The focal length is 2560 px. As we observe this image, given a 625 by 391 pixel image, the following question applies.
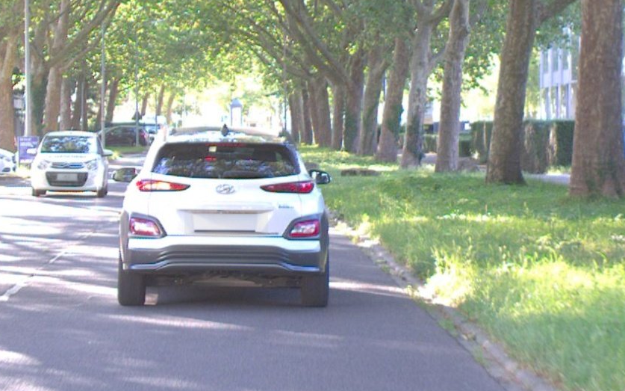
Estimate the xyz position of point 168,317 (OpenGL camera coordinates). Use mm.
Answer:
(-1201, -1009, -21333)

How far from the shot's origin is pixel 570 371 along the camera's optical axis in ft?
52.4

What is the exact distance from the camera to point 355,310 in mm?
22047

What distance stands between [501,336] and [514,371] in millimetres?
2153

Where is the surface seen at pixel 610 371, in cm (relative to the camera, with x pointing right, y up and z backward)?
(172, -101, -1489)

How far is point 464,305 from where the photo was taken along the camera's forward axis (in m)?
22.8

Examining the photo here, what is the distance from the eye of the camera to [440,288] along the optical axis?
25.5m

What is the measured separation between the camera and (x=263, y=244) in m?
20.9

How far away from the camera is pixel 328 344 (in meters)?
18.9

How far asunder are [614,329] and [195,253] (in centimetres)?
442

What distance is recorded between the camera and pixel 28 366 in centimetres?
1685

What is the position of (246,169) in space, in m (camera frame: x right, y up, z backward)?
(-0.54, 0.22, -21.10)

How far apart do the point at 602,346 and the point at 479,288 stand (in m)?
6.55

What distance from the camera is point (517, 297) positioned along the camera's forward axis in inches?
830

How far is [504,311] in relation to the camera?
1993cm
